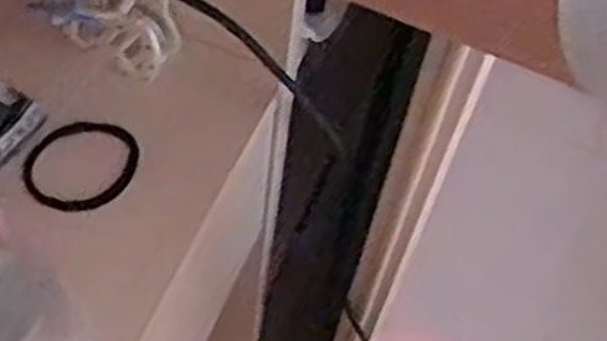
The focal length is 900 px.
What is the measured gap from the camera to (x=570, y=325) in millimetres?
697

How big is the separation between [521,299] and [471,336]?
51mm

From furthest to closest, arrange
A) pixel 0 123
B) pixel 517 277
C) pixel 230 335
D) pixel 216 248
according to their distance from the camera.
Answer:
pixel 230 335
pixel 517 277
pixel 216 248
pixel 0 123

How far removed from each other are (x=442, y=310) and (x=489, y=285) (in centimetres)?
4.3

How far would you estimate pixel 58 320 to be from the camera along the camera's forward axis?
0.382 m

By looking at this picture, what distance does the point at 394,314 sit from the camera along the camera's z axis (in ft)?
2.378

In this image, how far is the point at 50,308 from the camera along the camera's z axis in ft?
1.256

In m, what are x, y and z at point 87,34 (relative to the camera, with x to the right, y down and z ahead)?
(-0.114, -0.072, 0.470)

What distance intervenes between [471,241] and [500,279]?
39mm

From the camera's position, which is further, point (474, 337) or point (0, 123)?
point (474, 337)

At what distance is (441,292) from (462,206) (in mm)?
77

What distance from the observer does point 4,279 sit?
0.377 meters

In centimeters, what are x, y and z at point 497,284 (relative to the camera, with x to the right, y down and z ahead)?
(14.7, 8.7, 69.8)

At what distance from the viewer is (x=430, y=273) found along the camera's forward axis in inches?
27.79

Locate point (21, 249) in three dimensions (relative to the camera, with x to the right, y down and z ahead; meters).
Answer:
(-0.122, 0.035, 0.388)

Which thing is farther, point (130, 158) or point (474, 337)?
point (474, 337)

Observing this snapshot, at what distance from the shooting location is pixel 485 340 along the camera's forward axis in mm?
718

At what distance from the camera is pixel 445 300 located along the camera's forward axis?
712mm

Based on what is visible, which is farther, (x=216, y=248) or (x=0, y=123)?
(x=216, y=248)

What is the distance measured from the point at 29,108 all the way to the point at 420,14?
0.219 meters

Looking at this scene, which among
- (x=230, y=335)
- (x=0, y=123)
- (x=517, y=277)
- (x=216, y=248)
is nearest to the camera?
(x=0, y=123)

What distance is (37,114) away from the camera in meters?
0.447

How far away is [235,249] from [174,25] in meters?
0.211
